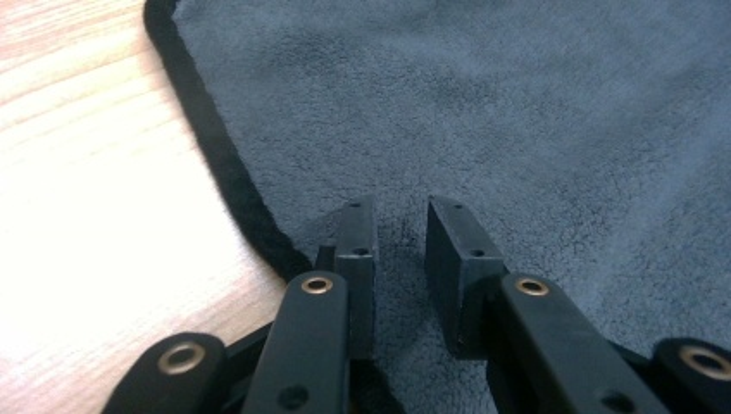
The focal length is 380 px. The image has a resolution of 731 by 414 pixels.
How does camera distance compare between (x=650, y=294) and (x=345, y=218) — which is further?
(x=650, y=294)

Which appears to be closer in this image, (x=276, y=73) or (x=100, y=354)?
(x=100, y=354)

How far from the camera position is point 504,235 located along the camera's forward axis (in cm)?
11.9

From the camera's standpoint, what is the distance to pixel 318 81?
129 millimetres

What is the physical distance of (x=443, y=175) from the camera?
12.8cm

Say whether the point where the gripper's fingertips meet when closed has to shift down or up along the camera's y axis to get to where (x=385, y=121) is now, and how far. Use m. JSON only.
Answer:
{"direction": "up", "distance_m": 0.037}

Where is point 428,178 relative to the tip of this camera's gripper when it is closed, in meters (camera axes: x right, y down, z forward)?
(0.011, -0.017, 0.012)

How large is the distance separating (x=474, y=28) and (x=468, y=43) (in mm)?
12

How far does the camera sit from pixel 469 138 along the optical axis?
0.138 metres

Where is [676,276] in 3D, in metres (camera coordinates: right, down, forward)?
(0.109, 0.024, 0.130)

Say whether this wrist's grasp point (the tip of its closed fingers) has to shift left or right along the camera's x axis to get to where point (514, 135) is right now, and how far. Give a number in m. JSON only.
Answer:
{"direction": "right", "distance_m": 0.048}

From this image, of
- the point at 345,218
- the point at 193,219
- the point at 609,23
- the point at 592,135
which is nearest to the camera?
the point at 345,218

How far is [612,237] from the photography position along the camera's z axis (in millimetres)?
129

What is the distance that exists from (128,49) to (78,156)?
0.144ft

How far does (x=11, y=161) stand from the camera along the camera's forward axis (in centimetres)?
10.7

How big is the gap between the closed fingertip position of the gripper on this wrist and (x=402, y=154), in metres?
0.029

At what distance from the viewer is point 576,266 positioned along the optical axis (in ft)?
0.389

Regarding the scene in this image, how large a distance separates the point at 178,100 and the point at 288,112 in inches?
1.43

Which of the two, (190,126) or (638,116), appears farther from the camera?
(638,116)

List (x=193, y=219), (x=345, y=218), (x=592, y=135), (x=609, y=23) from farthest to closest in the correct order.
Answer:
1. (x=609, y=23)
2. (x=592, y=135)
3. (x=193, y=219)
4. (x=345, y=218)

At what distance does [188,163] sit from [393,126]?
6.9 centimetres

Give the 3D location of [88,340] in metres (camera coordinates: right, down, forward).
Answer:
(-0.071, 0.034, 0.095)

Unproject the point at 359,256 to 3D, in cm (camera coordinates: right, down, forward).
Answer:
(-0.1, 1.0, 7.7)

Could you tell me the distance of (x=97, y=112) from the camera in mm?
119

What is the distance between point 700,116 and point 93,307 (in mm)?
254

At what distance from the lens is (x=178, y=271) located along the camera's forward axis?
106 millimetres
